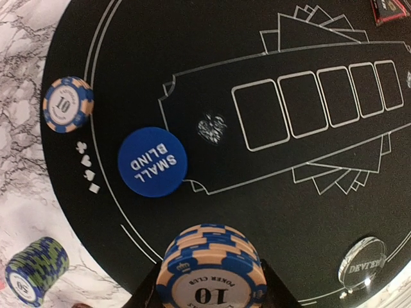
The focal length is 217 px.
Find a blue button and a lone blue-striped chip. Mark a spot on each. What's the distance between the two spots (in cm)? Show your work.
Blue button: pixel (151, 161), depth ≈ 14.4 cm
Lone blue-striped chip: pixel (67, 104), depth ≈ 12.7 cm
Difference across the image ≈ 7.3 cm
Depth difference = 14.4 - 12.7 = 1.7 cm
Straight-line distance = √(difference across the image² + depth difference²) = √(7.3² + 1.7²) = 7.5 cm
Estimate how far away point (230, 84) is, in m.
0.14
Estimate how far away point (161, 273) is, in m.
0.07
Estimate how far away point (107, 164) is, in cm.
14.6
